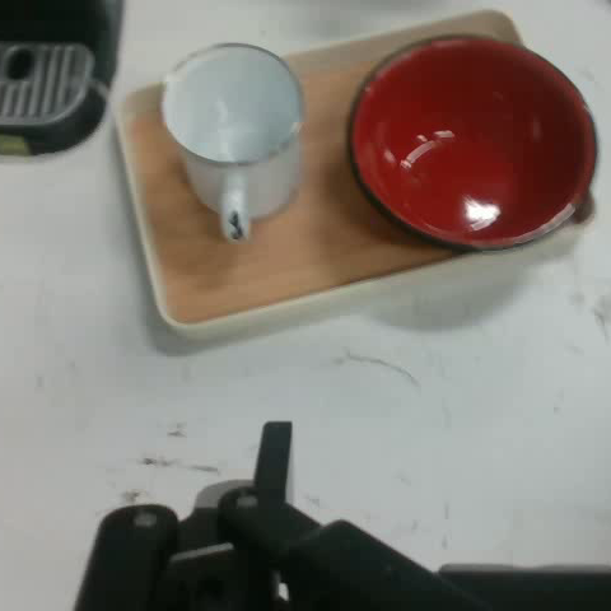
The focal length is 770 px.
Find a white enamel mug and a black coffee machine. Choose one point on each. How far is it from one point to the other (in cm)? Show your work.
White enamel mug: pixel (233, 126), depth ≈ 48.4 cm
Black coffee machine: pixel (18, 64), depth ≈ 53.8 cm
Difference in the image plane ≈ 16.5 cm
Depth difference = 53.8 − 48.4 = 5.4 cm
Distance = √(difference in the image plane² + depth difference²) = √(16.5² + 5.4²) = 17.4 cm
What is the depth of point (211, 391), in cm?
48.2
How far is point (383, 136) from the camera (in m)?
0.496
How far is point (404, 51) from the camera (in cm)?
48.6
